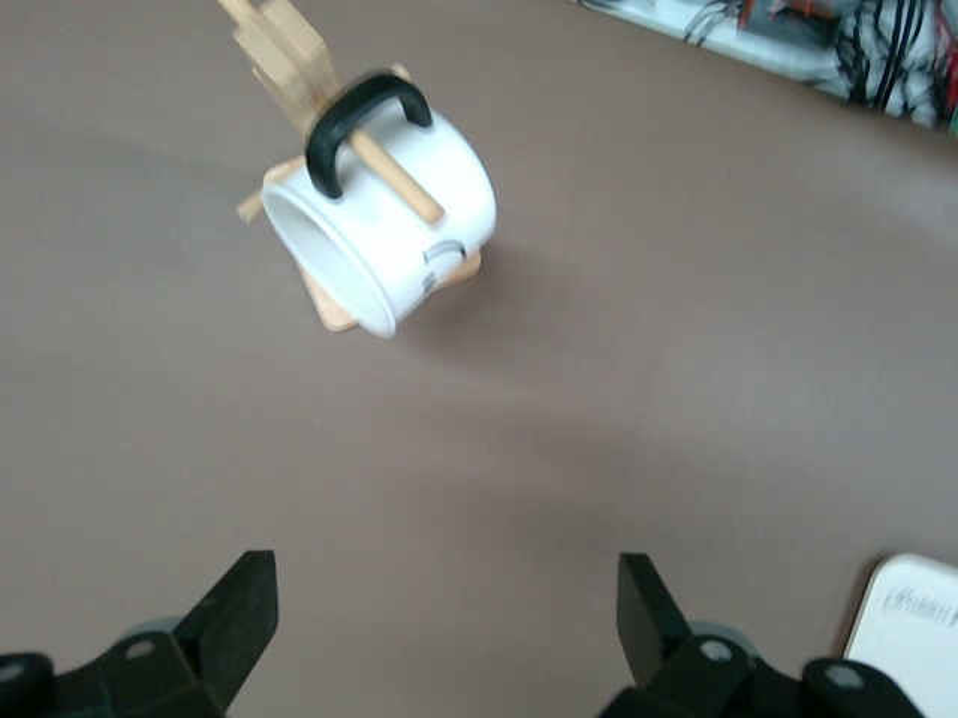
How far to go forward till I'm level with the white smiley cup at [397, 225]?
11.4 cm.

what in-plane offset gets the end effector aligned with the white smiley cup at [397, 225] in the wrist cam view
Left: 3.0 cm and up: 11.7 cm.

